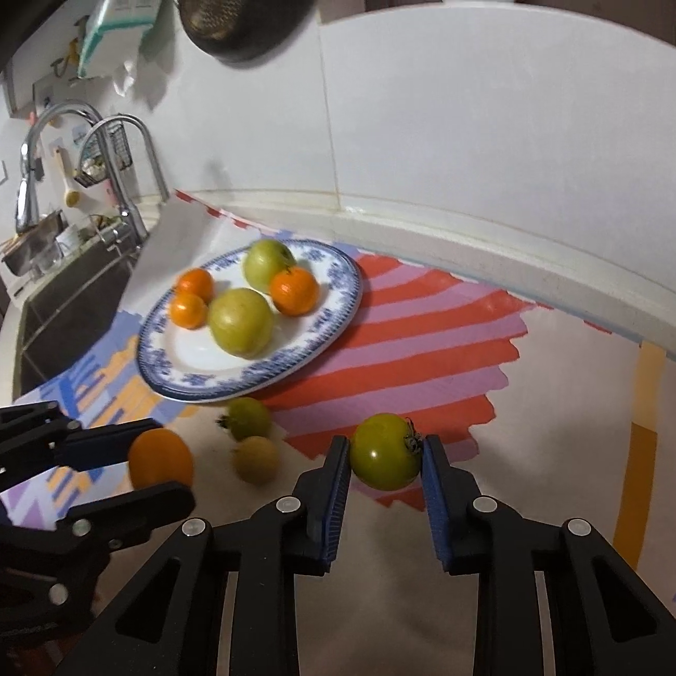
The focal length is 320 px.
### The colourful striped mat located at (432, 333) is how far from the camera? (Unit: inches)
9.3 inches

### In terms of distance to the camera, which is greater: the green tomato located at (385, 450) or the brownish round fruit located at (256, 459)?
the brownish round fruit

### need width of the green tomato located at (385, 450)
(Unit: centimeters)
2.6 centimeters

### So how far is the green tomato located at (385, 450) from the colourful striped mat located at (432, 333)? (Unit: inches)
5.6 inches

